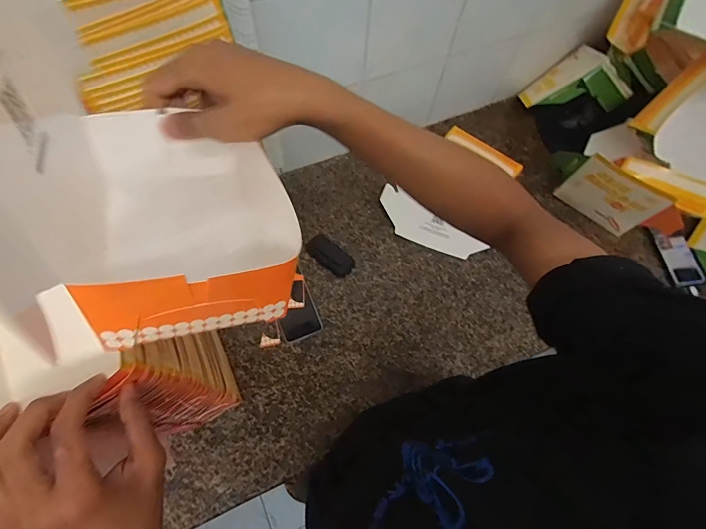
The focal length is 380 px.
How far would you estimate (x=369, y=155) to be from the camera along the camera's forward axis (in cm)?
33.3

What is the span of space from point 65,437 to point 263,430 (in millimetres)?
476

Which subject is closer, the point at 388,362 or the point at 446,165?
the point at 446,165

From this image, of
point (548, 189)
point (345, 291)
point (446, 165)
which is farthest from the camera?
point (548, 189)

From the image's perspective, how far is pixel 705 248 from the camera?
0.818m

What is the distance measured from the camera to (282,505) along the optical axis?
133.8 cm

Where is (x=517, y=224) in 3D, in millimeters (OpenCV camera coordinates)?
(159, -39, 364)

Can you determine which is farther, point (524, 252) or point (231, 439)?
point (231, 439)

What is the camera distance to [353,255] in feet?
2.708

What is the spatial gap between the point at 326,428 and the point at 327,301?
243 millimetres

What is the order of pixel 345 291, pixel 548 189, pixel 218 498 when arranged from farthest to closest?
pixel 548 189 → pixel 345 291 → pixel 218 498

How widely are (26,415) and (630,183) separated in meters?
0.932

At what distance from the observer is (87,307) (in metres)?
0.194

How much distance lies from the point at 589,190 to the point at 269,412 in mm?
794

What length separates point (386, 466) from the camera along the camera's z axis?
1.444 ft

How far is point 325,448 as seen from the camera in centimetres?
68.0

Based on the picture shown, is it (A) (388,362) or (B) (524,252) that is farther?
(A) (388,362)

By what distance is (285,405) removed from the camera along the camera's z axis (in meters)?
0.702

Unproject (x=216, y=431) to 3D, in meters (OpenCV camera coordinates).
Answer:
(-0.246, 0.302, 0.681)

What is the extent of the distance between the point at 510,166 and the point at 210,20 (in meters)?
0.628

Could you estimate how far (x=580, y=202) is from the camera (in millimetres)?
851

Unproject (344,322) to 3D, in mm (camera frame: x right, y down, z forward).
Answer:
(-18, 118, 769)

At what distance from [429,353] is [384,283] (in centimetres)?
16.9
